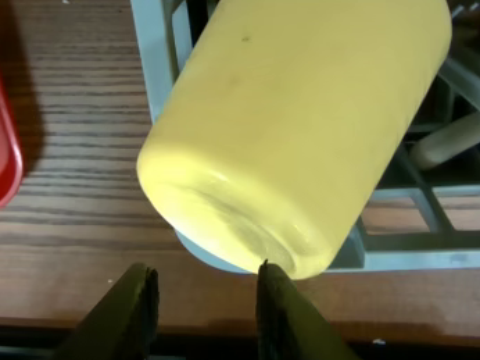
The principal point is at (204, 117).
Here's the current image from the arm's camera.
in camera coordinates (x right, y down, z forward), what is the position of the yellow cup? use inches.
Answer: (0.9, -0.3, 4.2)
